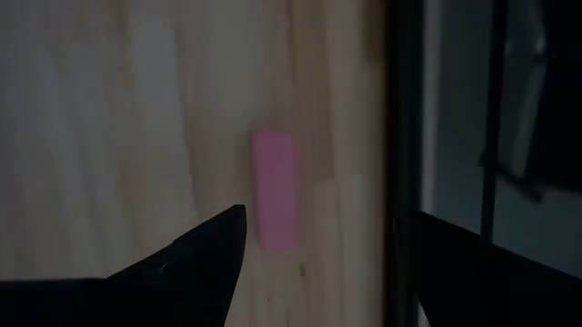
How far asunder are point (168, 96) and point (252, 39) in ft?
0.185

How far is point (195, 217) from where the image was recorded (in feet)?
0.578

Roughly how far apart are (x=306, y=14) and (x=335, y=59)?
31mm

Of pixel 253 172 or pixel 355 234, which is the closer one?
pixel 253 172

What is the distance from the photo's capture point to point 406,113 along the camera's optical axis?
0.189 metres

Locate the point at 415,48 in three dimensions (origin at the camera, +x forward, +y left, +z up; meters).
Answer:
(0.180, -0.074, 0.071)

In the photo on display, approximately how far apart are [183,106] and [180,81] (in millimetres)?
14

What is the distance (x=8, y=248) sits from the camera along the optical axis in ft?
0.508

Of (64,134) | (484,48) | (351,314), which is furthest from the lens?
(351,314)

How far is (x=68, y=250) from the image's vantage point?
162 mm

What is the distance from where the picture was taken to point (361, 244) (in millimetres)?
209

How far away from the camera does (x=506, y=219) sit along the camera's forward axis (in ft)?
0.682

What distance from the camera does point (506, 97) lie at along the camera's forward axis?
19.2cm

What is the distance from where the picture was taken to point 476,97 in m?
0.197

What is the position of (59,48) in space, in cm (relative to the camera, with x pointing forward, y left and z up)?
(14.5, 11.6, 5.8)

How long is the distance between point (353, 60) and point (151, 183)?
14.0cm

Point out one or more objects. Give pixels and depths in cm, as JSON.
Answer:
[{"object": "pink bar block", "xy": [275, 187], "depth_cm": 17.3}]

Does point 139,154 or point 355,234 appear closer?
point 139,154
